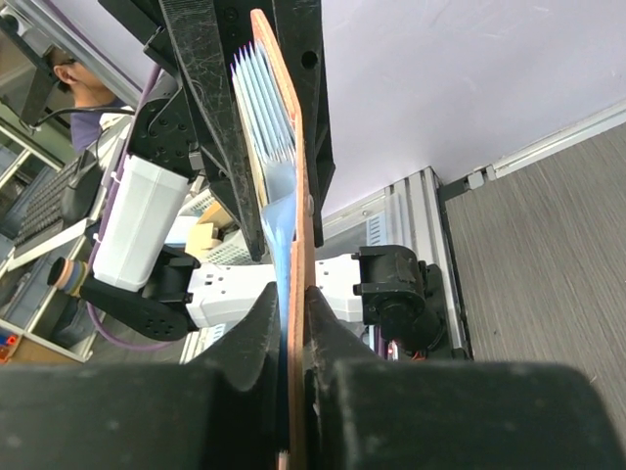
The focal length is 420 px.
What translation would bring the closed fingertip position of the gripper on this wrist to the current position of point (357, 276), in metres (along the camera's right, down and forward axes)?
(0.055, 0.024, 0.303)

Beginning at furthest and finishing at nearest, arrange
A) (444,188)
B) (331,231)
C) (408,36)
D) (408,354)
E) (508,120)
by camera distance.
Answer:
(331,231) → (444,188) → (508,120) → (408,36) → (408,354)

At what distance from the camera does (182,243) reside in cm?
100.0

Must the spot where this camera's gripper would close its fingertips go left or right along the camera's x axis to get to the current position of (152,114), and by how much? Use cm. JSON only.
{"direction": "left", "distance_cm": 10.6}

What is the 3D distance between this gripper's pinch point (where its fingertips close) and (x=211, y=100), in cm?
9.3

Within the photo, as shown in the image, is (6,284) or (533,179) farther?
(6,284)

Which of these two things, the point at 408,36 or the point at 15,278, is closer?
the point at 408,36

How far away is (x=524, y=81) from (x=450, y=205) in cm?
20.0

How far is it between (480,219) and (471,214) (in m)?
0.02

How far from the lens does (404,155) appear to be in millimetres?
722

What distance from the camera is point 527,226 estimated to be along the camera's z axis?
542mm

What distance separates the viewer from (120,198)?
35.3cm

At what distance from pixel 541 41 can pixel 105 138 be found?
0.65m

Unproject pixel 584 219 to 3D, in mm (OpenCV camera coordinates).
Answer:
(316, -18, 498)

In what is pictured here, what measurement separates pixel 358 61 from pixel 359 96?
2.16 inches

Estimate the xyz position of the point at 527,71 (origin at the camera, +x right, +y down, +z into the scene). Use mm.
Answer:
(300, -228, 600)

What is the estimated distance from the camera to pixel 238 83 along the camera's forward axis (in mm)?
167

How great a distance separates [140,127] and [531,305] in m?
0.44

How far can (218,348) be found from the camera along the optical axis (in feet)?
0.29

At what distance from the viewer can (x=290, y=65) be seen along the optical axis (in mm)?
182

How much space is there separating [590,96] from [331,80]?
0.37m

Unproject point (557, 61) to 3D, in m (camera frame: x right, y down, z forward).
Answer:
(0.333, -0.237, 0.586)

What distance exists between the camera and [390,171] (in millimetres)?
750

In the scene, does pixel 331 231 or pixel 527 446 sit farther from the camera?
pixel 331 231

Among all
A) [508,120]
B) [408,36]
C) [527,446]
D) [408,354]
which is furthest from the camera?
[508,120]

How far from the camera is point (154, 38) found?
0.26 metres

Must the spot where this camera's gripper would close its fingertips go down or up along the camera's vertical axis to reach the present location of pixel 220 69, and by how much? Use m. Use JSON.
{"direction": "up", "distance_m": 0.090}
